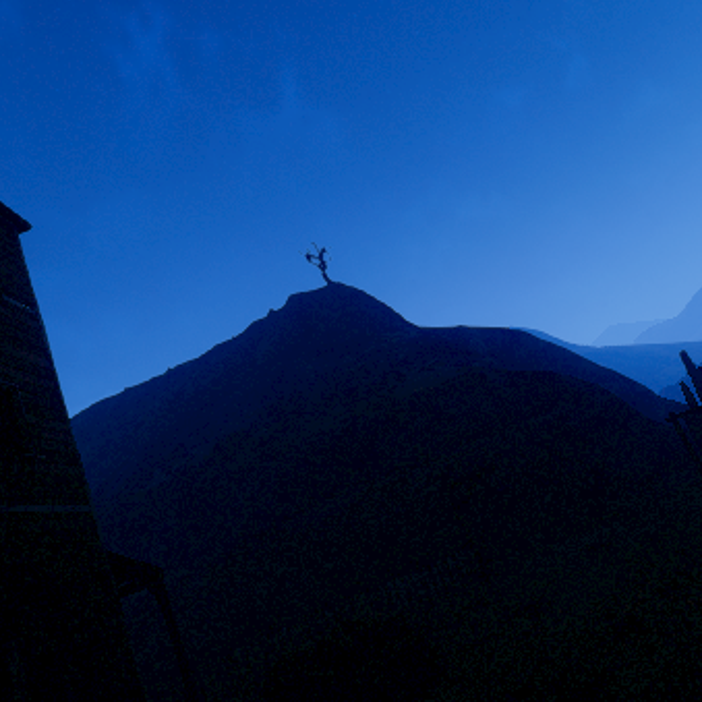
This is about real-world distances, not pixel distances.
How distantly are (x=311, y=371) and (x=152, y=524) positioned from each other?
14840 mm

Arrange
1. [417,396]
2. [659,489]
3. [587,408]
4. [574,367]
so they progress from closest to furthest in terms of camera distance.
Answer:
[659,489] < [587,408] < [417,396] < [574,367]

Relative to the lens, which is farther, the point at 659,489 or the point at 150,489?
the point at 150,489

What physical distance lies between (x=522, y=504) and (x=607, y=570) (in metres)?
7.06

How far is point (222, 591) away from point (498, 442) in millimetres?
10580

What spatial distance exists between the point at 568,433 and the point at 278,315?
1318 inches

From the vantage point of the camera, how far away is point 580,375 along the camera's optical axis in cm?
4567

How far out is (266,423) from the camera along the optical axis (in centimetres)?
3708

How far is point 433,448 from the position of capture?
25.6 meters

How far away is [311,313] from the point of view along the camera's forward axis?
51.9 m

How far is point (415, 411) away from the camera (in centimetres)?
2737

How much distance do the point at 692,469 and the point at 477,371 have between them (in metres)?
9.69

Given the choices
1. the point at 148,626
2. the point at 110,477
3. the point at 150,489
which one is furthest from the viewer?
the point at 110,477

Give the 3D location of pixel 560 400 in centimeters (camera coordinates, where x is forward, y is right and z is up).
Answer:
(2700, 863, -204)

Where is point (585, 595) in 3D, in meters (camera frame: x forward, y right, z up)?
(12.57, 4.45, -4.62)

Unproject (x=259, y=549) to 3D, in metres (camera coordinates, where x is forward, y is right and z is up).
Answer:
(23.00, -3.06, -6.75)

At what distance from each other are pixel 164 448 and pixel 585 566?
3172cm

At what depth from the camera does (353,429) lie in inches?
1125

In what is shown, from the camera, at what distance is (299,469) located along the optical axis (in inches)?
1127

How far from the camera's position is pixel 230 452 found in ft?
110

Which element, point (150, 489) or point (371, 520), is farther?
point (150, 489)

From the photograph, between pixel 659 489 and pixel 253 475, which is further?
pixel 253 475

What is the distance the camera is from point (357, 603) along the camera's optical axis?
17880 mm
